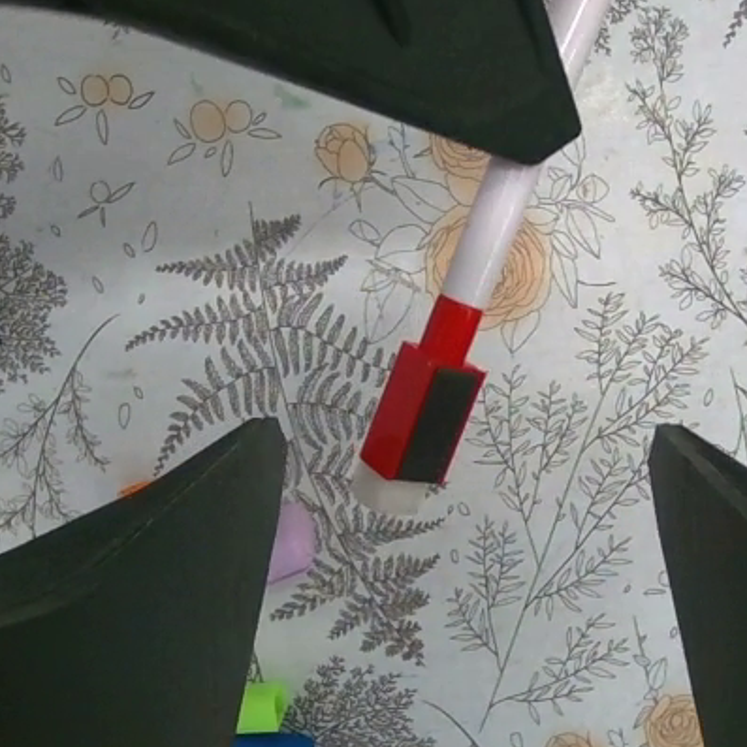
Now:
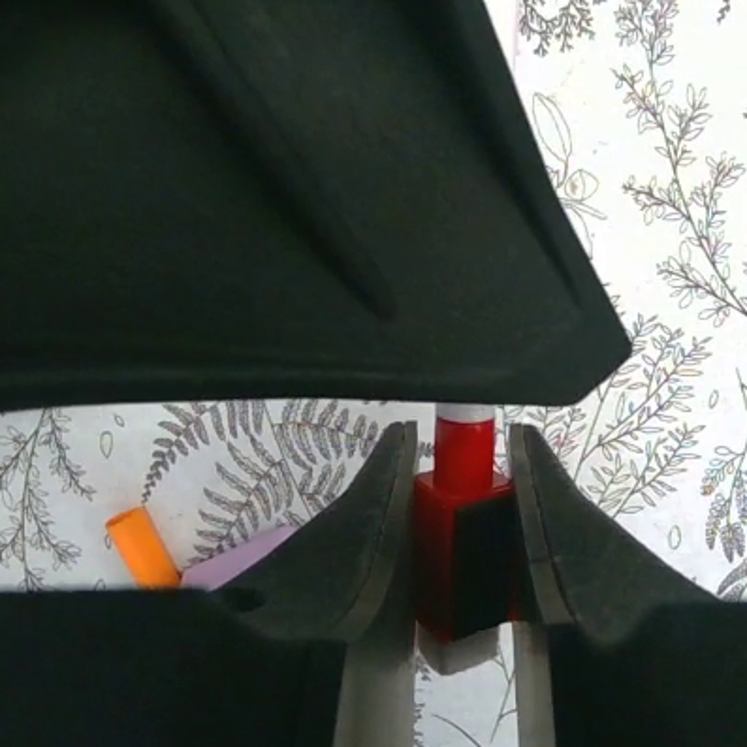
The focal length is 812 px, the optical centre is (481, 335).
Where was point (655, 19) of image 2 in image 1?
[667, 40]
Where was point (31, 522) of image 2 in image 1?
[43, 489]
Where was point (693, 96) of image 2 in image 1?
[699, 112]
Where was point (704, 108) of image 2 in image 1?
[709, 123]
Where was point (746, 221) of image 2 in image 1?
[743, 230]
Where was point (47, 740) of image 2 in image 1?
on the gripper
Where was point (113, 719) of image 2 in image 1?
on the gripper
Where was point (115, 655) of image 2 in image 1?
on the gripper
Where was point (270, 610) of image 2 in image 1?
on the gripper
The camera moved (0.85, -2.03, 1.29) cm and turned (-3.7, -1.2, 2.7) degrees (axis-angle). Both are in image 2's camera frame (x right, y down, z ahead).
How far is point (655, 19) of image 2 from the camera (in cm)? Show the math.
Match in image 1: (667, 40)
Lens distortion: small
Corrected for the turn = (667, 40) rotated by (3.7, 1.2, -2.7) degrees = (674, -32)
Parallax in y = -32 - 19 = -51 px
Pixels from centre = -32 - 335 = -367 px
Depth = (focal length * move down - pixels from centre * move ahead) / parallax = (812 * (-2.03) - (-367) * 1.29) / (-51) = (-1648.36 - (-473.43)) / (-51) = -1174.93 / (-51) = 23.0 cm
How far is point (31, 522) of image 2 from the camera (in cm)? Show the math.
Match in image 1: (43, 489)
Lens distortion: small
Corrected for the turn = (43, 489) rotated by (3.7, 1.2, -2.7) degrees = (76, 453)
Parallax in y = 453 - 522 = -69 px
Pixels from centre = 453 - 335 = 118 px
Depth = (focal length * move down - pixels from centre * move ahead) / parallax = (812 * (-2.03) - 118 * 1.29) / (-69) = (-1648.36 - 152.22) / (-69) = -1800.58 / (-69) = 26.1 cm
